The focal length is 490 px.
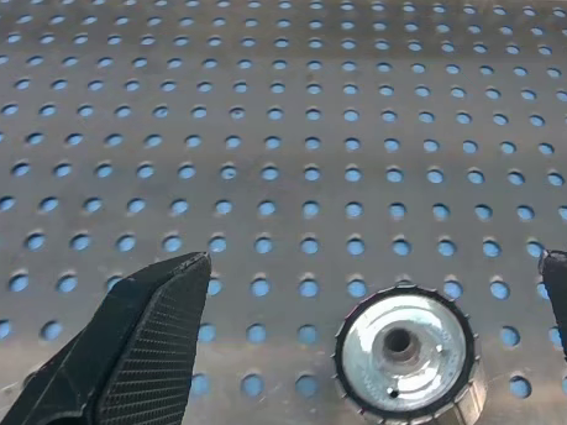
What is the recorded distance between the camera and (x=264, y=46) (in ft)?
0.876

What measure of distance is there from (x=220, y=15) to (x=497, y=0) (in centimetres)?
16.5

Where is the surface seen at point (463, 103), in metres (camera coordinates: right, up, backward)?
(0.091, 0.055, -0.241)

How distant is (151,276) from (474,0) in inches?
11.00

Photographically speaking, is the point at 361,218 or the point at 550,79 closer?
the point at 361,218

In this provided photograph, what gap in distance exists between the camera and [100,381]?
64 millimetres

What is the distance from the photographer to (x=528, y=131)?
0.230 m

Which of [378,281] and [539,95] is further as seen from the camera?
[539,95]

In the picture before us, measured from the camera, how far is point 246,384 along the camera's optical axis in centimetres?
17.4

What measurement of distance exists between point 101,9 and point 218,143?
0.125 m

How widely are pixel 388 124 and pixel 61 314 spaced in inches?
6.42

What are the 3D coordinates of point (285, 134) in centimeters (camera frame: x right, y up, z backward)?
(0.2, 3.7, -23.4)

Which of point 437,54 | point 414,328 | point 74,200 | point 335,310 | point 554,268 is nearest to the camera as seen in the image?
point 554,268

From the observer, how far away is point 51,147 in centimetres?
23.3

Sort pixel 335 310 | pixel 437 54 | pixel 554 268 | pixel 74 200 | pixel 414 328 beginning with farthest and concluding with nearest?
pixel 437 54
pixel 74 200
pixel 335 310
pixel 414 328
pixel 554 268

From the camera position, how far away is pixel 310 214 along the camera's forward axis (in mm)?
211

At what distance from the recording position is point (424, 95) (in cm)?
24.7

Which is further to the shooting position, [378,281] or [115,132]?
[115,132]

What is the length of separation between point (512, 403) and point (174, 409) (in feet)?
0.428

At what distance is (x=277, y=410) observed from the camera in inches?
6.63

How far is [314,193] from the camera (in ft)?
0.709

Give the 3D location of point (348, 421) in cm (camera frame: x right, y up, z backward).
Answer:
(2.2, -7.1, -16.5)

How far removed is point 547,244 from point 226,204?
13.7cm
